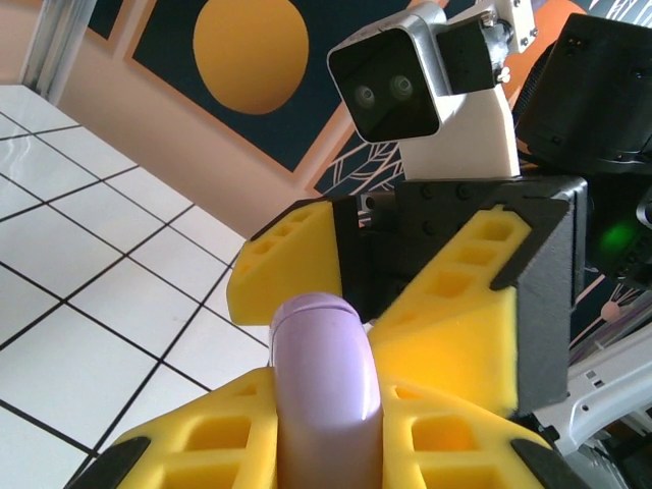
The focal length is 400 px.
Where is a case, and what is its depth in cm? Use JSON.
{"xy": [324, 387], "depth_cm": 7.0}
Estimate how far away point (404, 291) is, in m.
0.107
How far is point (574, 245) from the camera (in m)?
0.121
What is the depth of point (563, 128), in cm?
18.0
